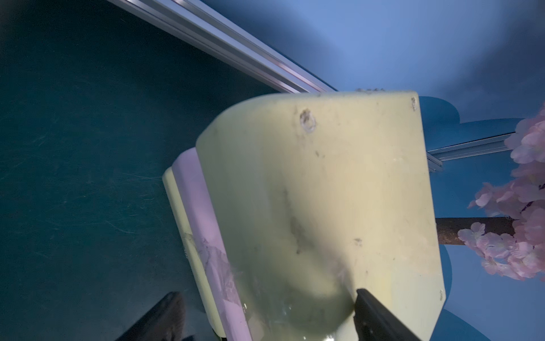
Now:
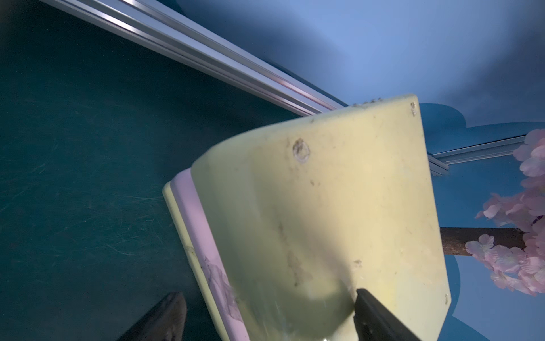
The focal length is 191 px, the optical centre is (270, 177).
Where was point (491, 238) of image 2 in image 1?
[483, 225]
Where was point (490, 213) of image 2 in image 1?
[482, 202]
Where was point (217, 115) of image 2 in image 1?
[218, 99]
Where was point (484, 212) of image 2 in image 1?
[476, 201]
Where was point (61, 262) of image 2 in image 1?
[59, 236]
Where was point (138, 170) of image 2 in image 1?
[138, 148]
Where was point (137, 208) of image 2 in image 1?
[137, 186]
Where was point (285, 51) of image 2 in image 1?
[286, 37]
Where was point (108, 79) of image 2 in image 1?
[109, 56]
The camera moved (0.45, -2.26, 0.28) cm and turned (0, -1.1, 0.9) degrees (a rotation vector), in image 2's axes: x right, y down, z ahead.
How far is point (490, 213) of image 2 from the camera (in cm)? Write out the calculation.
Same point in image 1: (482, 202)
Lens distortion: small
Without the rotation = (482, 202) rotated by (0, 1.1, -0.9) degrees = (491, 199)
Shift in y = 199 − 213 = -14 px
Pixels from centre = 199 − 177 = 22 px
Depth = (focal length × move down − pixels from centre × move ahead) ÷ shift = (191 × (-2.26) − 22 × 0.28) ÷ (-14) = (-431.66 − 6.16) ÷ (-14) = -437.82 ÷ (-14) = 31.3 cm
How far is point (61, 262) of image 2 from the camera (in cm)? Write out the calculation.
Same point in image 1: (59, 236)
Lens distortion: small
Without the rotation = (59, 236) rotated by (0, 1.1, -0.9) degrees = (68, 238)
Shift in y = 238 − 262 = -24 px
Pixels from centre = 238 − 177 = 61 px
Depth = (focal length × move down − pixels from centre × move ahead) ÷ shift = (191 × (-2.26) − 61 × 0.28) ÷ (-24) = (-431.66 − 17.08) ÷ (-24) = -448.74 ÷ (-24) = 18.7 cm
